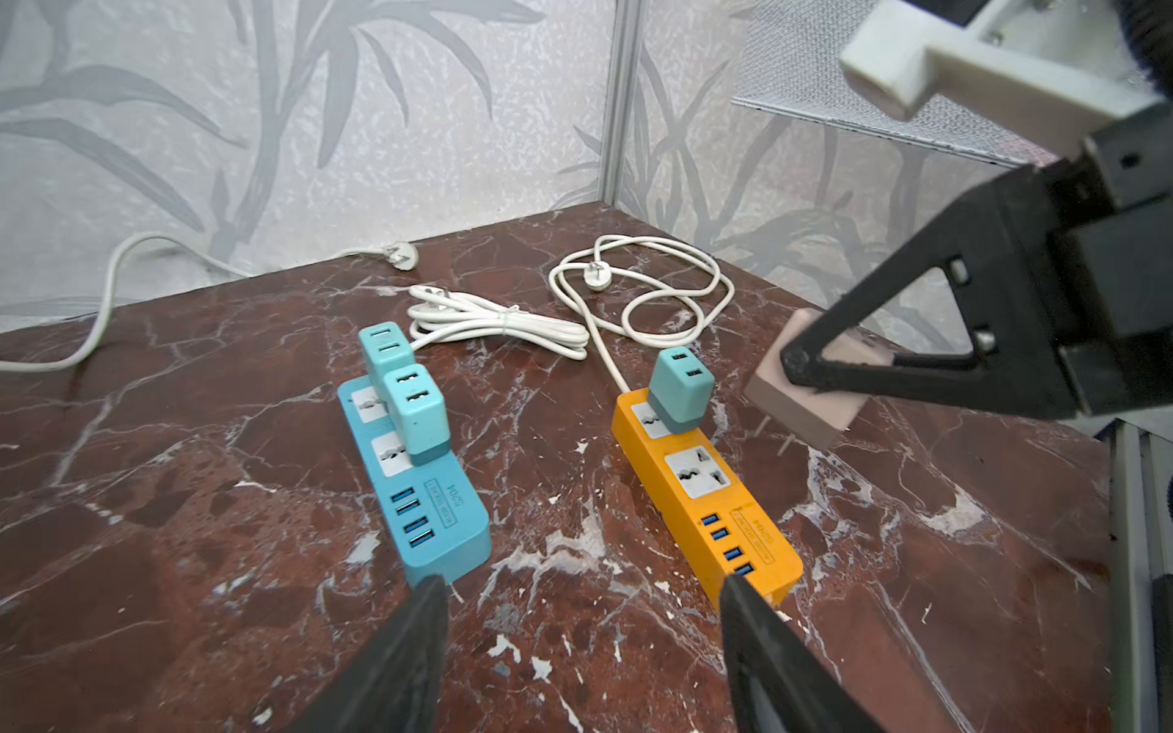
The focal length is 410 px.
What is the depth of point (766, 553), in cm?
24.2
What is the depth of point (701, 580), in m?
0.253
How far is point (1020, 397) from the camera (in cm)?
12.1
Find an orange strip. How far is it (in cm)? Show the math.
Pixel: (704, 502)
Edges: (665, 523), (737, 477)
Span in pixels = sqrt((737 - 665)^2 + (523 - 477)^2) = 85 px
True span ≈ 5.7 cm
Depth = focal length * true span / span in pixels = 410 * 5.7 / 85 = 27.5 cm
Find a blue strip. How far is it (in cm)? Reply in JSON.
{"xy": [431, 507], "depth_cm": 24.2}
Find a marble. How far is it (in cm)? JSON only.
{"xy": [190, 507], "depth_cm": 25.9}
